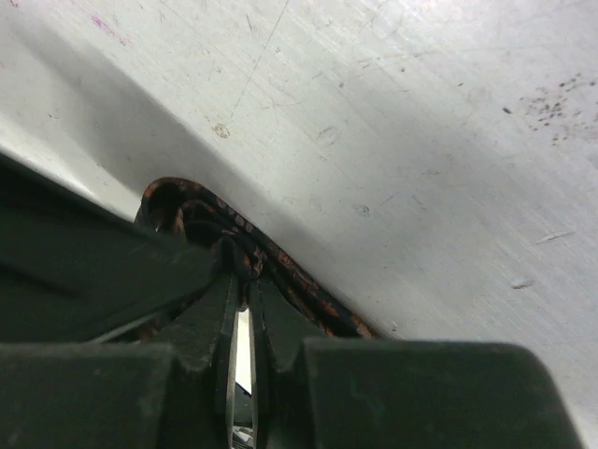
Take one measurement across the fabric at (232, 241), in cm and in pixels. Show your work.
Physical size ≈ 7.9 cm
Edge pixels: (145, 191), (344, 305)
Apparent size = √((344 − 145)² + (305 − 191)²) = 229 px
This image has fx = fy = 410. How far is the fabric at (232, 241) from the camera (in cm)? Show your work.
Depth = focal length × physical size ÷ apparent size = 410 × 7.9 ÷ 229 = 14.1 cm
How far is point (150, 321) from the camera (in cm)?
10.9
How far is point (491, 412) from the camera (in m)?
0.03
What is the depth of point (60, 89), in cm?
14.6
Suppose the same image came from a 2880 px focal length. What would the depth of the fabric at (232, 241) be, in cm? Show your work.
Depth = focal length × physical size ÷ apparent size = 2880 × 7.9 ÷ 229 = 99.4 cm
